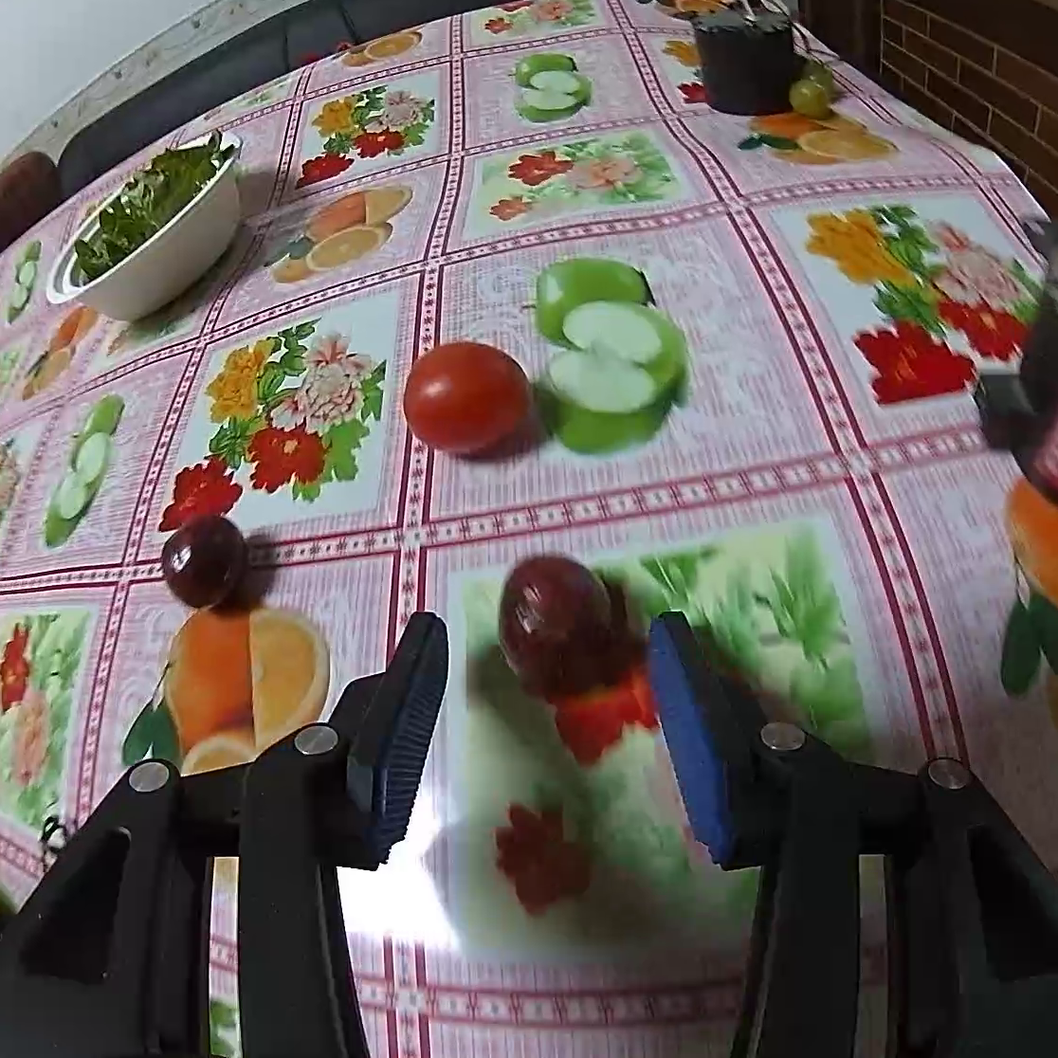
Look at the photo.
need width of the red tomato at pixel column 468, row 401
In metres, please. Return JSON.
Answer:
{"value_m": 0.036}
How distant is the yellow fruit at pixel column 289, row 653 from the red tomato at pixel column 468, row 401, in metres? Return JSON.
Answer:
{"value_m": 0.086}
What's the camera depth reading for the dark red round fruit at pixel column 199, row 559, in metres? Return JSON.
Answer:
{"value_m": 0.147}
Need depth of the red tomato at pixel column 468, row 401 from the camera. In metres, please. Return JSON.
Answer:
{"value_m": 0.154}
